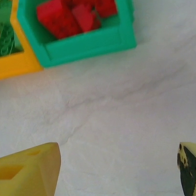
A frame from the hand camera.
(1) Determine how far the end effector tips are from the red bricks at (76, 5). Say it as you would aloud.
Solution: Nine inches.
